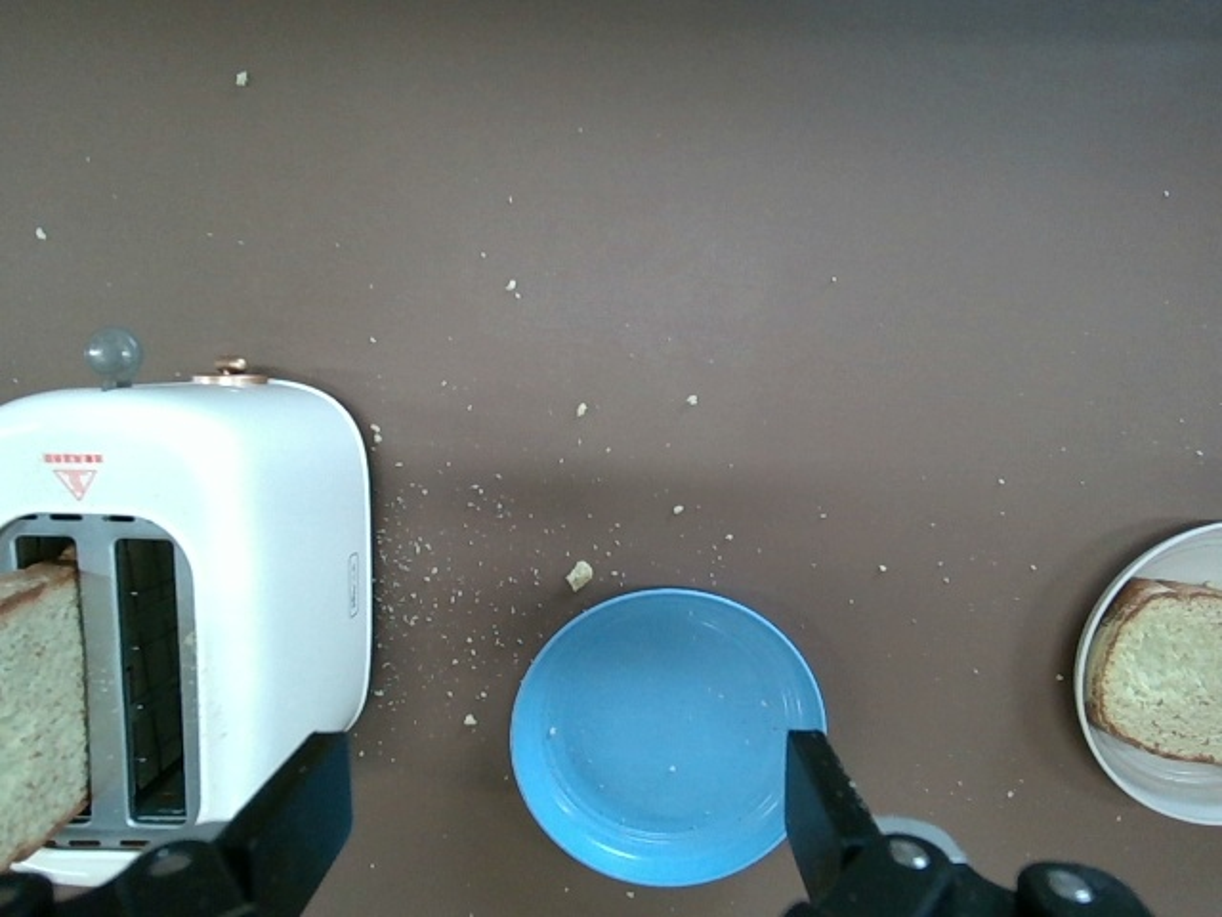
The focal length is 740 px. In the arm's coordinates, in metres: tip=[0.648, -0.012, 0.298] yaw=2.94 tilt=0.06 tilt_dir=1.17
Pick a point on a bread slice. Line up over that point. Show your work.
Bread slice: pixel (1156, 650)
Spot straight below the gripper: (607, 495)
Gap right in the image ≈ 0.334 m
Gap up in the image ≈ -0.097 m
Image right, in the arm's axes = (cos(yaw), sin(yaw)) = (cos(2.94), sin(2.94)) = (-0.980, 0.200)
Image up, in the arm's axes = (-sin(yaw), cos(yaw)) = (-0.200, -0.980)
Move = gap right × image right + gap up × image up = 0.334 × (-0.980, 0.200) + (-0.097) × (-0.200, -0.980) = (-0.308, 0.162) m
New position = tip + move = (0.648, -0.012) + (-0.308, 0.162) = (0.340, 0.150) m
Length of the move = √((-0.308)² + 0.162²) = 0.348 m
Lined up before the move (within 0.02 m)? 0.348 ≥ 0.02, so no
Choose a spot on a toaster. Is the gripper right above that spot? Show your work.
Toaster: pixel (210, 495)
Spot straight below the gripper: (607, 495)
Gap right in the image ≈ -0.159 m
Gap up in the image ≈ 0.033 m
Image right, in the arm's axes = (cos(yaw), sin(yaw)) = (cos(2.94), sin(2.94)) = (-0.980, 0.200)
Image up, in the arm's axes = (-sin(yaw), cos(yaw)) = (-0.200, -0.980)
Move = gap right × image right + gap up × image up = -0.159 × (-0.980, 0.200) + 0.033 × (-0.200, -0.980) = (0.149, -0.064) m
New position = tip + move = (0.648, -0.012) + (0.149, -0.064) = (0.797, -0.076) m
Length of the move = √(0.149² + (-0.064)²) = 0.162 m
Lined up (within 0.02 m)? 0.162 ≥ 0.02, so no
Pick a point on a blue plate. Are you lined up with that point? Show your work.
Blue plate: pixel (655, 711)
Spot straight below the gripper: (607, 495)
Gap right in the image ≈ 0.029 m
Gap up in the image ≈ -0.140 m
Image right, in the arm's axes = (cos(yaw), sin(yaw)) = (cos(2.94), sin(2.94)) = (-0.980, 0.200)
Image up, in the arm's axes = (-sin(yaw), cos(yaw)) = (-0.200, -0.980)
Move = gap right × image right + gap up × image up = 0.029 × (-0.980, 0.200) + (-0.140) × (-0.200, -0.980) = (0.000, 0.143) m
New position = tip + move = (0.648, -0.012) + (0.000, 0.143) = (0.648, 0.131) m
Length of the move = √(0.000² + 0.143²) = 0.143 m
Lined up (within 0.02 m)? 0.143 ≥ 0.02, so no
